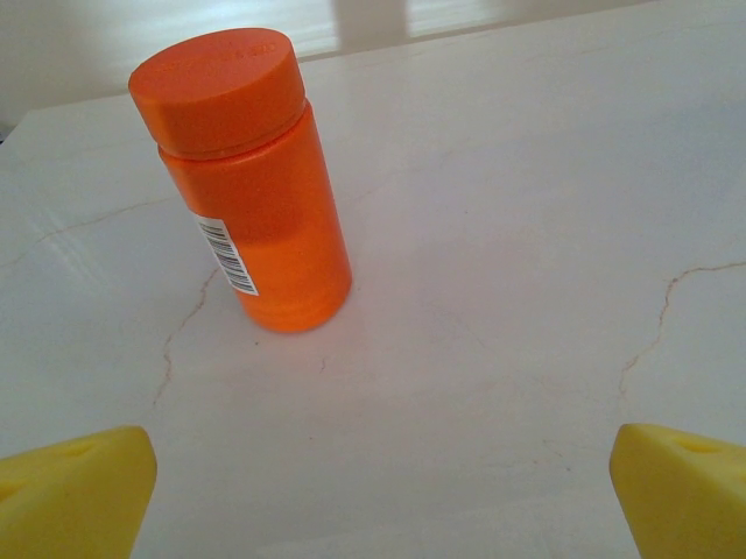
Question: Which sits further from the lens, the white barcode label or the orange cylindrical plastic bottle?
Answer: The white barcode label.

